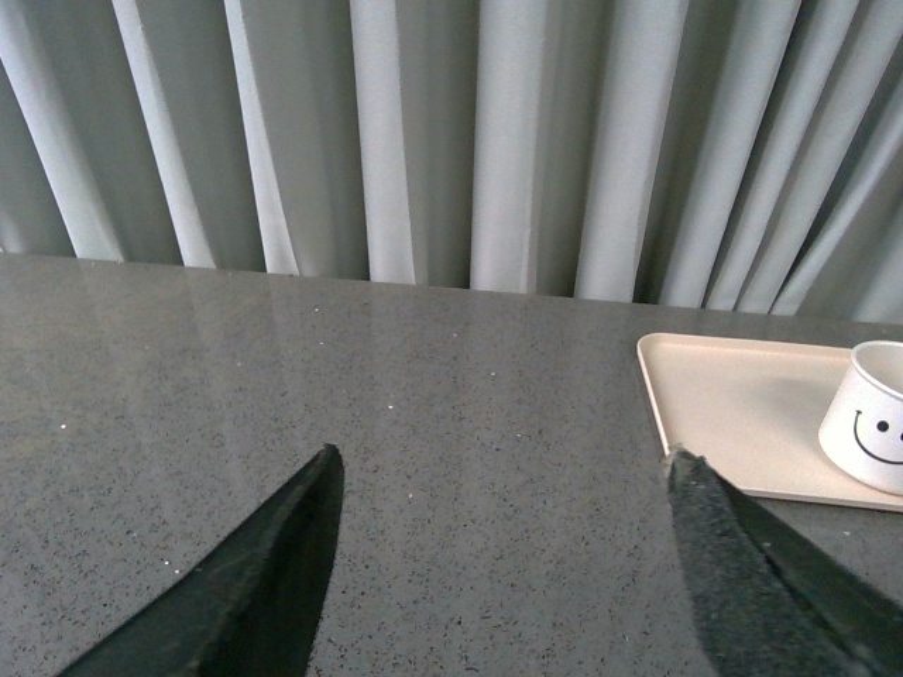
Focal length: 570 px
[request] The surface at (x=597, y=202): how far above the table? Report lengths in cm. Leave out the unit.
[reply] 11.6
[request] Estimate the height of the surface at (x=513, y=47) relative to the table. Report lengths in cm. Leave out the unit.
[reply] 27.0
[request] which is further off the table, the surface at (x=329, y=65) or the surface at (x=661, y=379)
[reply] surface at (x=329, y=65)
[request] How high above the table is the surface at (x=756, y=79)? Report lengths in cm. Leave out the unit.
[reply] 25.1
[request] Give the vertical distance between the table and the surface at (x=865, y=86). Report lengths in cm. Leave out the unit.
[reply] 24.7
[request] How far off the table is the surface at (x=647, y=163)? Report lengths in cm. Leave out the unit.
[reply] 16.5
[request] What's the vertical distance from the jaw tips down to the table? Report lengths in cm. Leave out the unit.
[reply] 23.3
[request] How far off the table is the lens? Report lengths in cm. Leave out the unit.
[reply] 30.4
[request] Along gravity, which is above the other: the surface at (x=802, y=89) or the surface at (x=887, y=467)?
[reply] surface at (x=802, y=89)
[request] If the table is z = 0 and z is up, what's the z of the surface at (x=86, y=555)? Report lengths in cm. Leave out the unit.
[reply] 0.0
